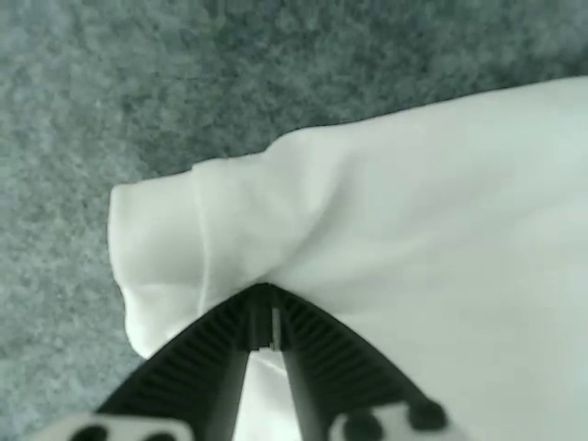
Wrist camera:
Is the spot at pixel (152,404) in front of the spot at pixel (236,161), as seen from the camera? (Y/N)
Y
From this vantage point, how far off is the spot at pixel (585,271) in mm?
113 millimetres
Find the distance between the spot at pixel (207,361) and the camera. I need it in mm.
95 millimetres
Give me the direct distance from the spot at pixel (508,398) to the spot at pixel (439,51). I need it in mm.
104 millimetres
